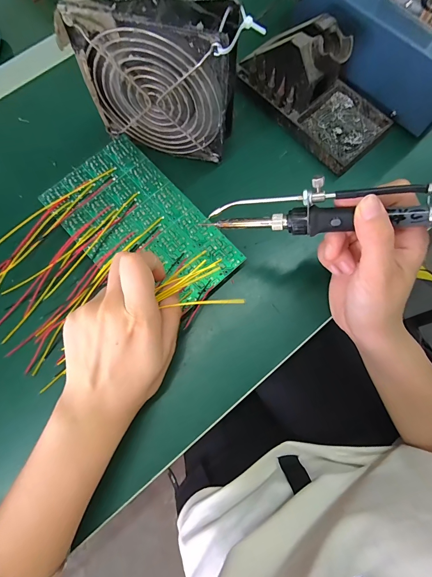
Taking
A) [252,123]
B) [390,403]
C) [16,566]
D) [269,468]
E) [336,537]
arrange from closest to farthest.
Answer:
[16,566], [336,537], [390,403], [252,123], [269,468]

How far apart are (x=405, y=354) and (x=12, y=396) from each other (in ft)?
1.068

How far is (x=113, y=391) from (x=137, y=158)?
21.6 cm

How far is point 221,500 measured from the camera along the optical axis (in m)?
0.349

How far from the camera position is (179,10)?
0.214m

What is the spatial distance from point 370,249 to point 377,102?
217mm

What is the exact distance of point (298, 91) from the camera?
11.80 inches

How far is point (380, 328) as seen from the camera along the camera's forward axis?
0.229 meters

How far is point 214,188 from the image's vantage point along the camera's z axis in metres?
0.322

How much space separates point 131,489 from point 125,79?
12.71 inches

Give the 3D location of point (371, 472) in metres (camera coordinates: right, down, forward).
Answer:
(0.149, 0.177, 0.295)

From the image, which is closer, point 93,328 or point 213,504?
point 93,328

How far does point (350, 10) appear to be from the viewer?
0.289 meters

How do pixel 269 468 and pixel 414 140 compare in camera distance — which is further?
pixel 269 468

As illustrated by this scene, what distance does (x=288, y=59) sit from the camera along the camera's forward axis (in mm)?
283

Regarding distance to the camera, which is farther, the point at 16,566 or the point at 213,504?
the point at 213,504

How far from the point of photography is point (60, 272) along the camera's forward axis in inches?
10.84

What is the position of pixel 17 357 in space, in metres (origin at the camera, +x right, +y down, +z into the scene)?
(-0.171, 0.059, 0.265)

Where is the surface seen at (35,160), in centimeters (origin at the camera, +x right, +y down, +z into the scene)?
(-20.4, -14.4, 35.4)

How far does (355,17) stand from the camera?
29.0 cm

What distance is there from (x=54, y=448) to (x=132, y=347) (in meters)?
0.082

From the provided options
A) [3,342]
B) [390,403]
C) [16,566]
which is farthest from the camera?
[390,403]

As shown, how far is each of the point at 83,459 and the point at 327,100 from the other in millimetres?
389
